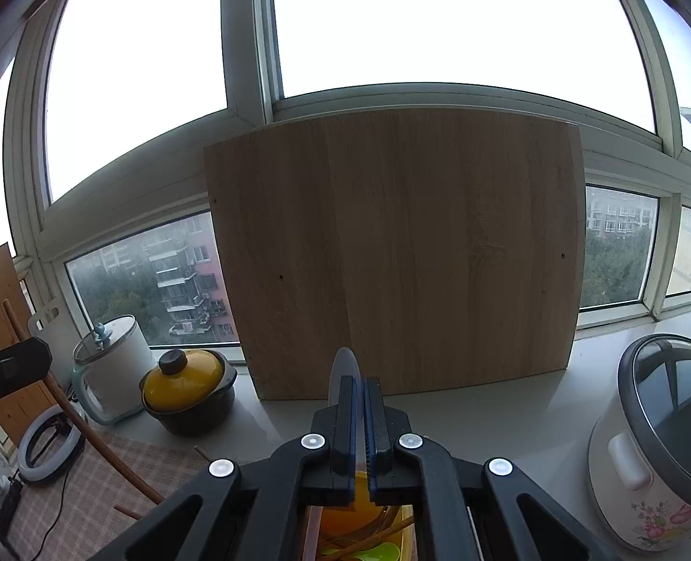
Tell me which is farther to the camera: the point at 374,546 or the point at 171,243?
the point at 171,243

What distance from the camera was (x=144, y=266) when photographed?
0.541m

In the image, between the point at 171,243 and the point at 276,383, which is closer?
the point at 276,383

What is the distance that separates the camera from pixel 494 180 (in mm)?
332

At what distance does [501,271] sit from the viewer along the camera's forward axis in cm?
36.4

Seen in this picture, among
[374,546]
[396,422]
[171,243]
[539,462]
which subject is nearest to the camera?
[396,422]

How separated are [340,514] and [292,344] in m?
0.257

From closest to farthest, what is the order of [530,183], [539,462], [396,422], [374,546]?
[396,422] < [374,546] < [539,462] < [530,183]

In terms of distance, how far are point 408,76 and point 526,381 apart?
0.541 metres

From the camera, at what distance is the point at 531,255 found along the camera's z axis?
0.353m

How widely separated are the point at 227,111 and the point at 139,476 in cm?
57.2

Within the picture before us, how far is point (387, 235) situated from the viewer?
0.366 metres

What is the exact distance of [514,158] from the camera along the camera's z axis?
0.320 metres

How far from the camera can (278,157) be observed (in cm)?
34.8

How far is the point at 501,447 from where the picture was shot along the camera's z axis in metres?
0.297

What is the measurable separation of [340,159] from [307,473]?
345mm

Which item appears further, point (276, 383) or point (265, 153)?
point (276, 383)

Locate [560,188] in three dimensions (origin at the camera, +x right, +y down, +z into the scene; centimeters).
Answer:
(30.5, -14.1, 32.2)

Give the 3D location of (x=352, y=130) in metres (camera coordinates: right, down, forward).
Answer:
(0.007, -0.190, 0.332)

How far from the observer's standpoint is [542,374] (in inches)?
15.78

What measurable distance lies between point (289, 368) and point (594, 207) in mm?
664

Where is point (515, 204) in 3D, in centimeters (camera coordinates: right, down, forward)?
(22.7, -10.8, 33.7)

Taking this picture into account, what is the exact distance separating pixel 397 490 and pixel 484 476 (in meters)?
0.024
